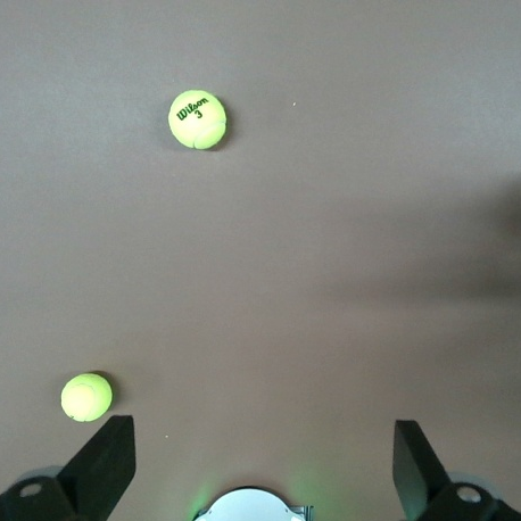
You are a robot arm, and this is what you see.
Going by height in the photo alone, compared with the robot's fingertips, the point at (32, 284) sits higher.
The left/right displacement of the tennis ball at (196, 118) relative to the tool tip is 10.3 cm left.
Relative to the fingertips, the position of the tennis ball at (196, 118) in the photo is higher.
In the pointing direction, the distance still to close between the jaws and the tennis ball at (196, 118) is 37.0 cm.
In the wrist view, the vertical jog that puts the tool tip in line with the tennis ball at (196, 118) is 21.6 cm up.
